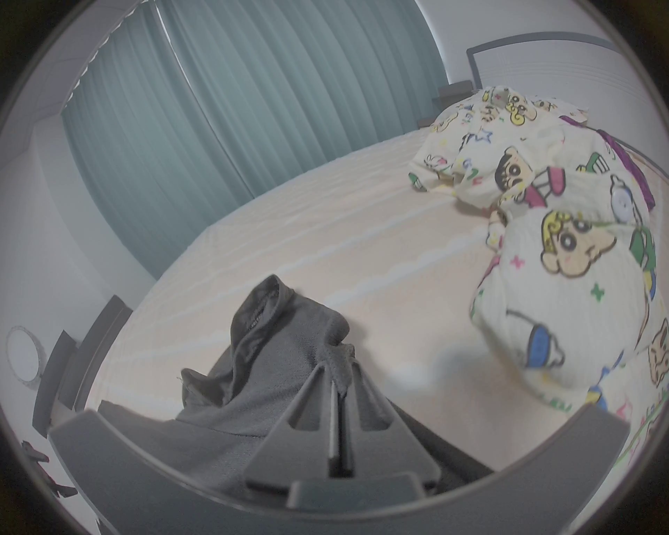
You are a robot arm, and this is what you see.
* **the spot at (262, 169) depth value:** 1.137 meters
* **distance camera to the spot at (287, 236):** 0.287 meters
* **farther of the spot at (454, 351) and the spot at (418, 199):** the spot at (418, 199)
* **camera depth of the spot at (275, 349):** 0.115 meters
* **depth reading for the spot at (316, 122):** 0.988 meters
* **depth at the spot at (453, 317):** 0.096 meters
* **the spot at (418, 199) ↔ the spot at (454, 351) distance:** 0.193 meters
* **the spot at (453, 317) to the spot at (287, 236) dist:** 0.255 meters
